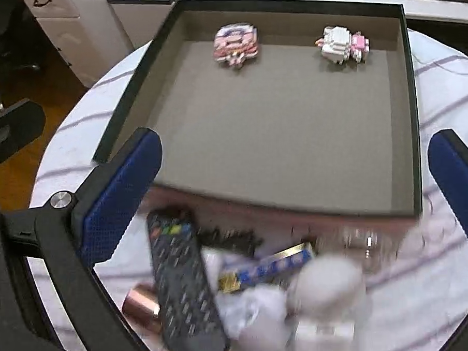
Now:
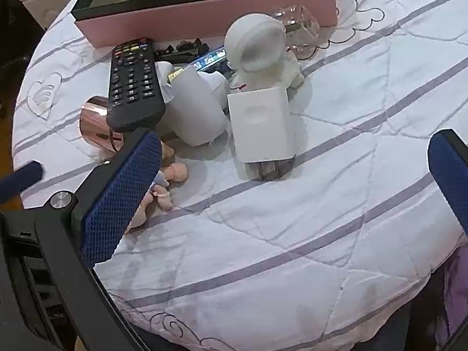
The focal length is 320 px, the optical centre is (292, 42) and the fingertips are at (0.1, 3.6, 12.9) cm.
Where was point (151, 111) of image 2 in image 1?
[215, 349]
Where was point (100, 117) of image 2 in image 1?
[149, 311]
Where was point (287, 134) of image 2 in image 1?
out of view
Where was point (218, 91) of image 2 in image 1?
[281, 319]
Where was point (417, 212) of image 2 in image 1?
out of view
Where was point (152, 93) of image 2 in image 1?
[213, 325]
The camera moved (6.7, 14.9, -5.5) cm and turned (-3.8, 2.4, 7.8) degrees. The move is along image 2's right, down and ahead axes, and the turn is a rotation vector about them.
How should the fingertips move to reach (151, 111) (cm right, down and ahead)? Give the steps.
Same point in image 1: (215, 349)
Lens distortion: too large to triangulate
Depth by eye ≈ 20.0 cm
Right of the camera ≈ -9.6 cm
Down from the camera ≈ 4.7 cm
Offset = (right, down, depth) - fingertips = (-9.6, 4.7, 20.0) - (0.1, 3.6, 12.9) = (-9.7, 1.1, 7.1) cm
Between the fingers? no
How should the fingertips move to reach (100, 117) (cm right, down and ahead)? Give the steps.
Same point in image 1: (149, 311)
Lens distortion: too large to triangulate
Depth by eye ≈ 21.6 cm
Right of the camera ≈ -15.2 cm
Down from the camera ≈ 6.0 cm
Offset = (right, down, depth) - fingertips = (-15.2, 6.0, 21.6) - (0.1, 3.6, 12.9) = (-15.3, 2.4, 8.7) cm
Between the fingers? no
